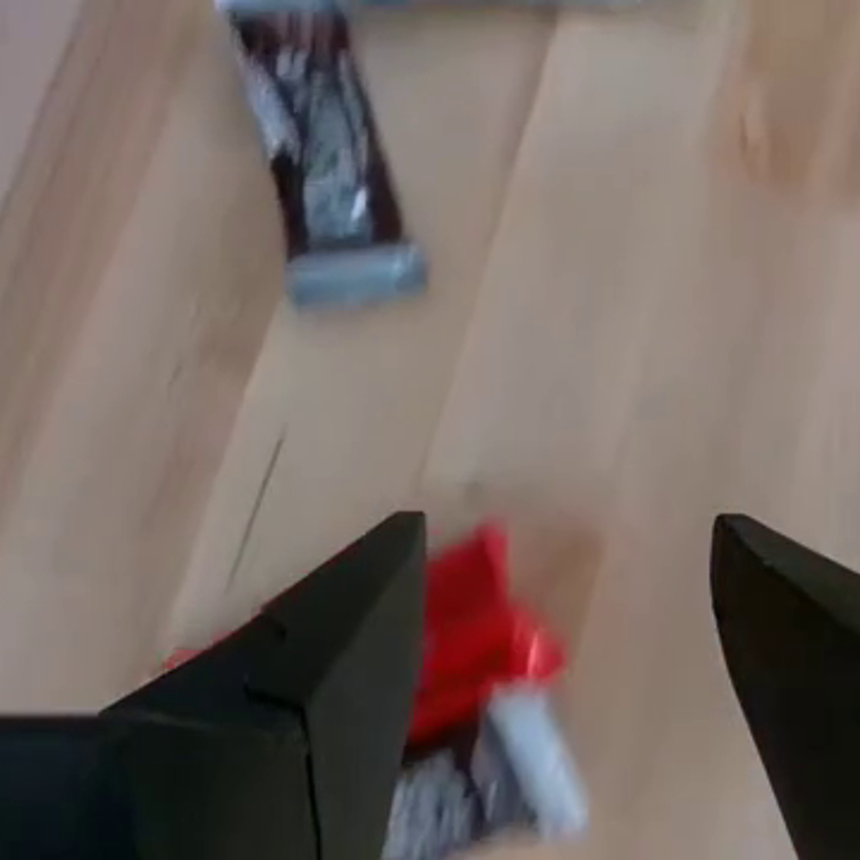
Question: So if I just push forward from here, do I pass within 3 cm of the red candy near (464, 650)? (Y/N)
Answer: N.

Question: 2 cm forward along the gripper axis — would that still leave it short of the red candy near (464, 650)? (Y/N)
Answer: Y.

